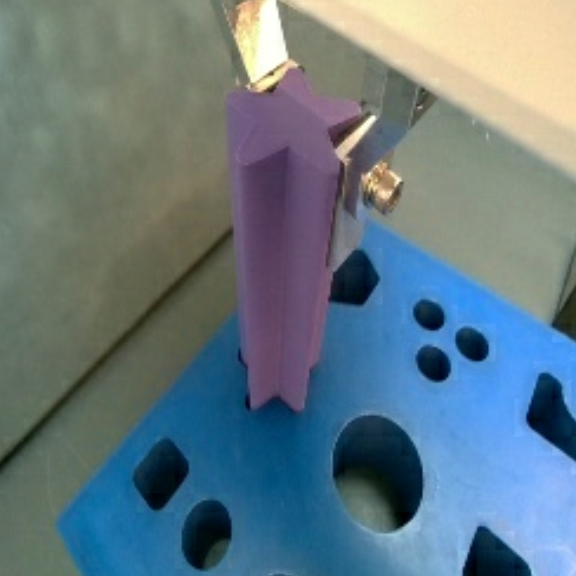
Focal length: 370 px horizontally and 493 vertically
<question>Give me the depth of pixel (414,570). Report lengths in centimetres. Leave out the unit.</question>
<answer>15.4</answer>
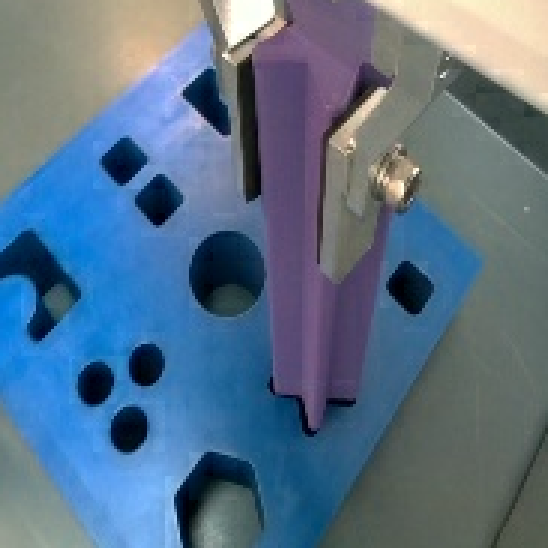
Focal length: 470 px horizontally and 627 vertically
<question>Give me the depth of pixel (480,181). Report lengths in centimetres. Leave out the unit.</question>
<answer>36.2</answer>
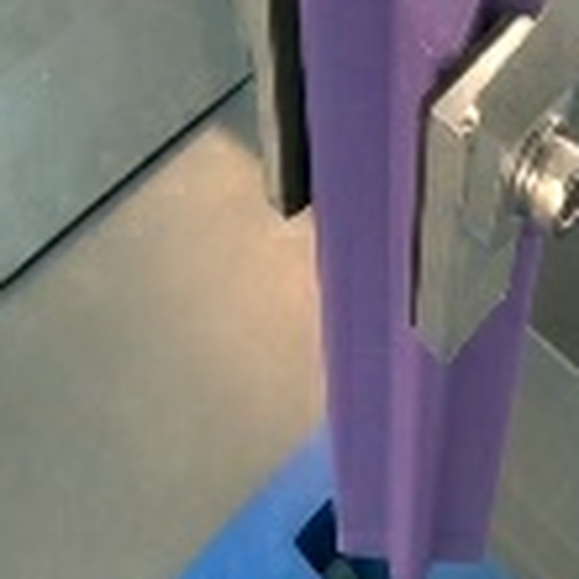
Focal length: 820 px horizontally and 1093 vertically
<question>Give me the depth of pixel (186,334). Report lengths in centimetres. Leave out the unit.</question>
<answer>49.8</answer>
